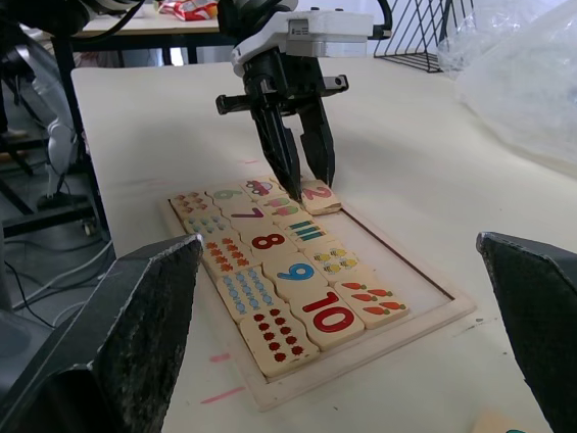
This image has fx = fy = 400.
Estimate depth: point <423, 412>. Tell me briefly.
Depth: 16.2 centimeters.
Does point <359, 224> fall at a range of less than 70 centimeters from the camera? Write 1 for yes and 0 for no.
1
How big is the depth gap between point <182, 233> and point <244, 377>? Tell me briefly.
Around 9.7 centimeters deeper.
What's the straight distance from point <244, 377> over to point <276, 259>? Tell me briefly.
It comes to 8.1 centimeters.
